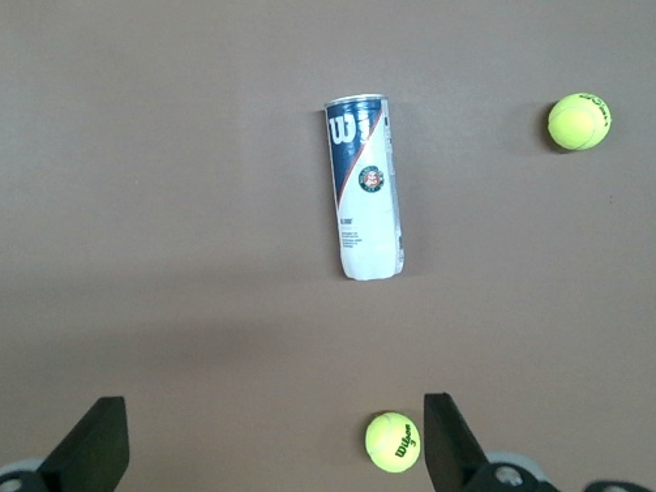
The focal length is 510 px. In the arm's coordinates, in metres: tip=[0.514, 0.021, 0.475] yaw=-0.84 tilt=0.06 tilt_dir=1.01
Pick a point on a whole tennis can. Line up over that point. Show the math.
Whole tennis can: pixel (363, 188)
Going straight down, the gripper lands at: (303, 243)
Gap right in the image ≈ 0.069 m
Gap up in the image ≈ 0.070 m
Image right, in the arm's axes = (cos(yaw), sin(yaw)) = (cos(-0.84), sin(-0.84)) = (0.667, -0.745)
Image up, in the arm's axes = (-sin(yaw), cos(yaw)) = (0.745, 0.667)
Move = gap right × image right + gap up × image up = 0.069 × (0.667, -0.745) + 0.070 × (0.745, 0.667) = (0.098, -0.005) m
Target = tip + move = (0.514, 0.021) + (0.098, -0.005) = (0.612, 0.016) m
Distance to move = √(0.098² + (-0.005)²) = 0.098 m
Already lined up (within 0.02 m)? 0.098 ≥ 0.02, so no
